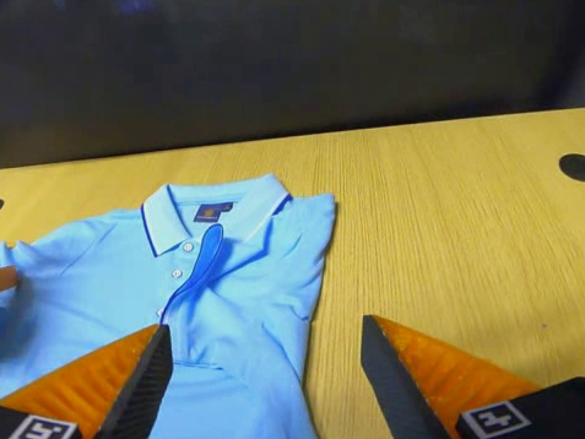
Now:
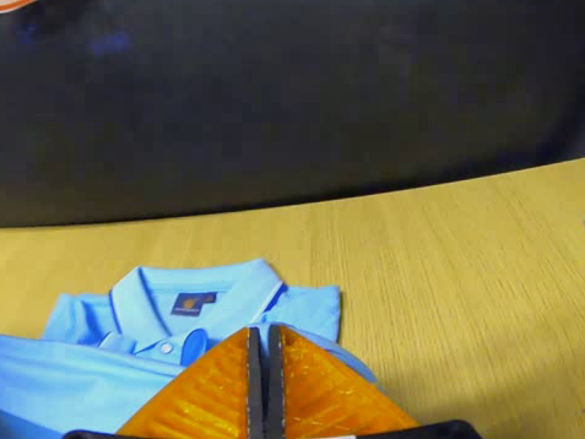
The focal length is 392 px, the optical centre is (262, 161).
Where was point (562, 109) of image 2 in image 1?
[545, 62]
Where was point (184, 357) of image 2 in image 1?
[202, 253]
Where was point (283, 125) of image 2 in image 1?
[294, 67]
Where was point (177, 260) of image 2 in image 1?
[199, 178]
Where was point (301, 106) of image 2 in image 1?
[308, 50]
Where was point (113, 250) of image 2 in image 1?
[144, 175]
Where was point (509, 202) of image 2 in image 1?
[491, 141]
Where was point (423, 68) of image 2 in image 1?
[414, 21]
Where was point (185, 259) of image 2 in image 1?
[207, 177]
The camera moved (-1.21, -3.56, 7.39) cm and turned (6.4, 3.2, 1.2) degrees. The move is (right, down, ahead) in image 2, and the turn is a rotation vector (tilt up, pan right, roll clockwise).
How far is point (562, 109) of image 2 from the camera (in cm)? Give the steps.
Match in image 1: (545, 62)
Lens distortion: too large to triangulate
Estimated depth ~ 39.0 cm
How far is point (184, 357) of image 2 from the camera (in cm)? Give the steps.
Match in image 1: (202, 253)
Lens distortion: too large to triangulate
Estimated depth ~ 25.6 cm
